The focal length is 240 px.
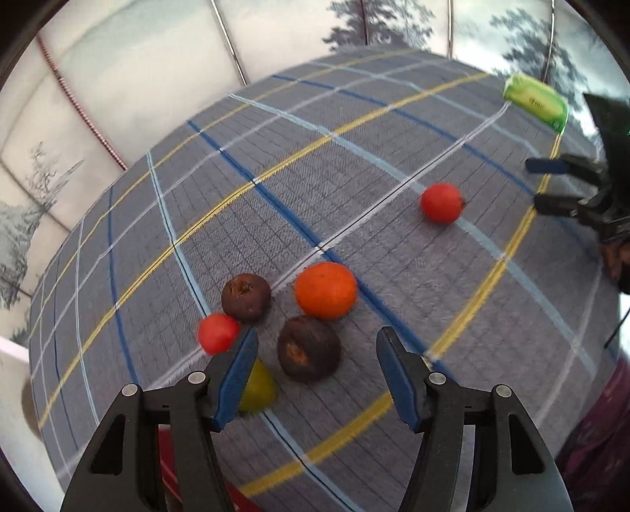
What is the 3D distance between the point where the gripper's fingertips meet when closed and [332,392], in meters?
0.045

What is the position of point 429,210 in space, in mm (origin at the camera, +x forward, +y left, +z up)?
(164, -85, 42)

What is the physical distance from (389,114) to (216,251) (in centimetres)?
26.5

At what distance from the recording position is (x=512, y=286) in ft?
0.457

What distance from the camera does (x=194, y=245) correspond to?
20.8 centimetres

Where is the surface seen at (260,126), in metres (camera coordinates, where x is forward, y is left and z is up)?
(0.291, 0.078, 0.196)

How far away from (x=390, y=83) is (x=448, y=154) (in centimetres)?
21.6

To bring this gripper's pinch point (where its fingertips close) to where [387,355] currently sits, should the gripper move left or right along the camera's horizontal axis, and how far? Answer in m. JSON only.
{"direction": "right", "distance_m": 0.031}

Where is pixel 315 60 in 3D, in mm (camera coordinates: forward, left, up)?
(428, 1, 499)

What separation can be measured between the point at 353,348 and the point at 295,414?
57 mm

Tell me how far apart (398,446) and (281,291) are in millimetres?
133

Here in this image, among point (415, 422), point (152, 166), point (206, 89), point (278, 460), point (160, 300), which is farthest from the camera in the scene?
point (206, 89)

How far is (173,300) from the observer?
185 millimetres

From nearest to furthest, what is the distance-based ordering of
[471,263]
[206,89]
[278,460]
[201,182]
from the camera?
[278,460] → [471,263] → [201,182] → [206,89]

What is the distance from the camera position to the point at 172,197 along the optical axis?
254mm

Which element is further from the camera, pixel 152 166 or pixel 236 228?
pixel 152 166

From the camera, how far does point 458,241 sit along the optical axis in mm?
164

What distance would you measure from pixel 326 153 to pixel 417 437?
0.855 feet

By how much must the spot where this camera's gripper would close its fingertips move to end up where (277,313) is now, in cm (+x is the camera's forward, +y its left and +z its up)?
(3.4, 2.7, 0.2)

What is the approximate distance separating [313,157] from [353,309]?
0.539 feet

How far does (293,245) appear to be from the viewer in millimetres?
188

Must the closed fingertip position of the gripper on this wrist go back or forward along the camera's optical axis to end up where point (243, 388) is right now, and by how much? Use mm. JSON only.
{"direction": "back", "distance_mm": 43}

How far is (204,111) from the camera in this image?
14.98 inches

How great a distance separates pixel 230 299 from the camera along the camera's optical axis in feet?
0.499

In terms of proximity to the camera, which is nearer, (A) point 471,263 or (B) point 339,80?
(A) point 471,263

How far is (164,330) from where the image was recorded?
174 millimetres

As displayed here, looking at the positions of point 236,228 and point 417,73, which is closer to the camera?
point 236,228
